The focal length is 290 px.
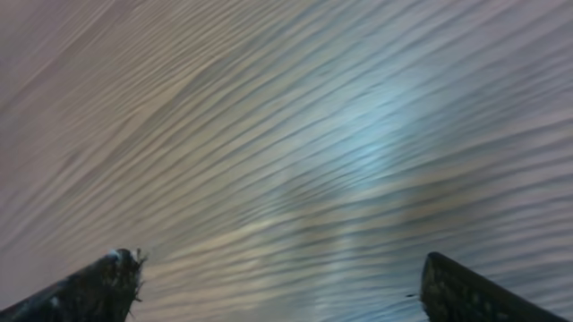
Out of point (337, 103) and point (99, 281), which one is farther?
point (337, 103)

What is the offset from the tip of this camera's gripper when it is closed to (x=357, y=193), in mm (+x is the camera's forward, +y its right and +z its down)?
(82, 45, -14)

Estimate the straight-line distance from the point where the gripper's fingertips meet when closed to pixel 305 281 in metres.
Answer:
0.106

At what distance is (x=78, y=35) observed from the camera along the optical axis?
265 millimetres

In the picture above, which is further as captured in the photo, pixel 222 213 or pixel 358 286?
pixel 222 213

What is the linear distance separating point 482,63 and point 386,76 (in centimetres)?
4.8

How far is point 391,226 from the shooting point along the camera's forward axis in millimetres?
170

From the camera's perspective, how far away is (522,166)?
0.480 feet

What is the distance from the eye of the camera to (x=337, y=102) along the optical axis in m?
0.180

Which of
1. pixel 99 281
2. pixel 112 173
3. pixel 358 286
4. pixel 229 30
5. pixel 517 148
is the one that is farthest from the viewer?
pixel 112 173

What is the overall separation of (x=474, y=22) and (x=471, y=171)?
7.9 centimetres

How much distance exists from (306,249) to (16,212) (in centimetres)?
31.8

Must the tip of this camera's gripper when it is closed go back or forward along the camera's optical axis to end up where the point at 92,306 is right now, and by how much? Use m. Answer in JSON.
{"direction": "back", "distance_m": 0.023}

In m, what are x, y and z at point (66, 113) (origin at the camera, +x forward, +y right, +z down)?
(0.273, -0.206, -0.044)

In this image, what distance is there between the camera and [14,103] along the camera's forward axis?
0.991ft

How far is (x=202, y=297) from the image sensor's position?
219 millimetres

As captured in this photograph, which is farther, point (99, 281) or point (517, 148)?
point (517, 148)

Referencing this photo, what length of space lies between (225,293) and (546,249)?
194 mm

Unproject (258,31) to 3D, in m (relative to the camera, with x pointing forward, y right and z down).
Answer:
(0.199, -0.018, -0.088)

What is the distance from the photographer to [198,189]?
21.9 cm

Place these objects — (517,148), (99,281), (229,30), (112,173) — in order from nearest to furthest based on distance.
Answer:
(99,281) < (517,148) < (229,30) < (112,173)

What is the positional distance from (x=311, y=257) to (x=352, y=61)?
0.413 ft

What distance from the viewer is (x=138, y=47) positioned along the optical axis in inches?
9.40

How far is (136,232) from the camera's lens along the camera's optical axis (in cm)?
24.2

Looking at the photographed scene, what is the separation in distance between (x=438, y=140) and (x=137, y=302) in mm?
261

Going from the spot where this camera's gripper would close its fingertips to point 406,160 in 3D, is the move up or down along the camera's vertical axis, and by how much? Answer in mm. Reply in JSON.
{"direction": "up", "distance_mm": 34}

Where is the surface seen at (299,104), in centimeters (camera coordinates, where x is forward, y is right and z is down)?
(18.9, 1.0, -3.6)
